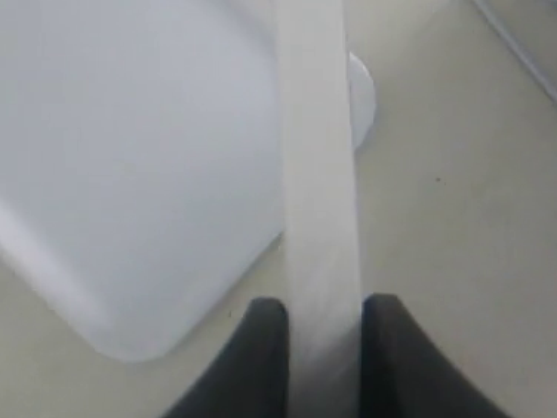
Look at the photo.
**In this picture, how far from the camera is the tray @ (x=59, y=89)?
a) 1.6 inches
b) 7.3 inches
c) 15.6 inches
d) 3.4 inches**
c

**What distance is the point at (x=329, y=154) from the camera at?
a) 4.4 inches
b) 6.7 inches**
a

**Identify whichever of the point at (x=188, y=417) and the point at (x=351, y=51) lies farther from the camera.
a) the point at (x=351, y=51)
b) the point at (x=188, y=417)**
a

